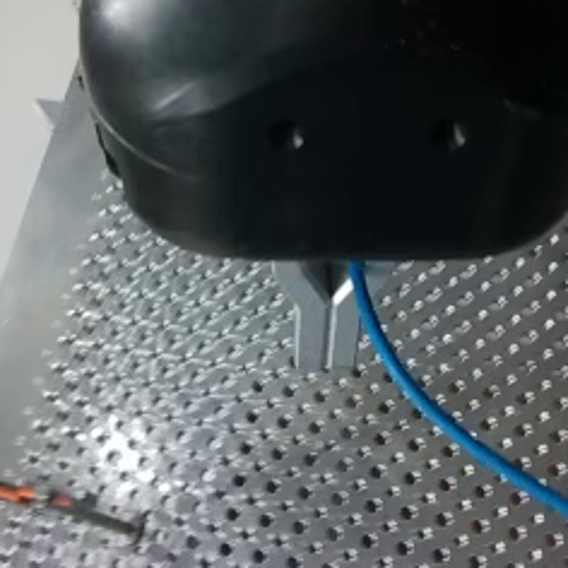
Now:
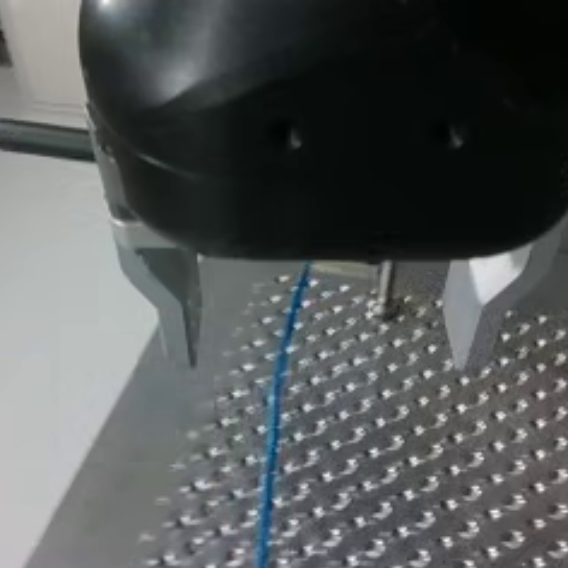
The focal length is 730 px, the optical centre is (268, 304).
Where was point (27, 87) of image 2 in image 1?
out of view
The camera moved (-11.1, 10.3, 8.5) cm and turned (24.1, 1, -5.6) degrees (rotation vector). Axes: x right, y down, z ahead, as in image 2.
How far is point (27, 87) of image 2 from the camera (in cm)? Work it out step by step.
Same point in image 1: out of view, so can't triangulate
Estimated depth ≈ 203.8 cm
